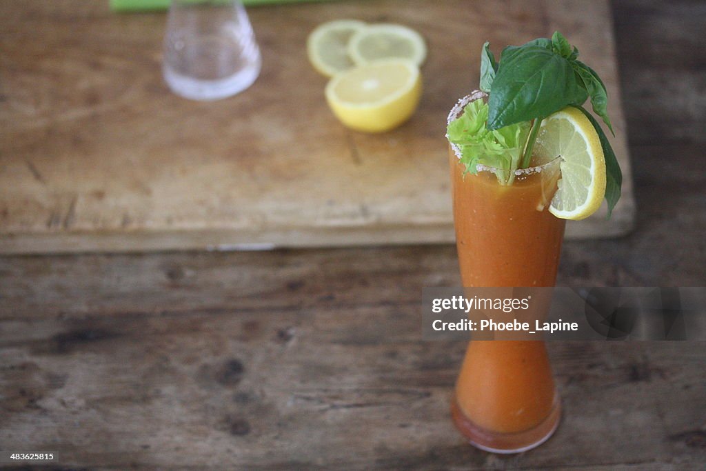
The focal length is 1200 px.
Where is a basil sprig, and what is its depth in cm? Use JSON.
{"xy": [547, 93], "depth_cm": 57.4}
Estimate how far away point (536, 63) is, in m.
0.58
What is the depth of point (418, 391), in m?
0.80
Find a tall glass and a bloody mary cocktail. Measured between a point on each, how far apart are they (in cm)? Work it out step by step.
Tall glass: pixel (506, 259), depth: about 67.8 cm
Bloody mary cocktail: pixel (522, 217), depth: about 65.3 cm
Gap across the image: about 2.4 cm
Depth gap = 67.8 - 65.3 = 2.5 cm
Straight-line distance = sqrt(gap across the image^2 + depth gap^2) = sqrt(2.4^2 + 2.5^2) = 3.5 cm
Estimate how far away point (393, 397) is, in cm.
79.4
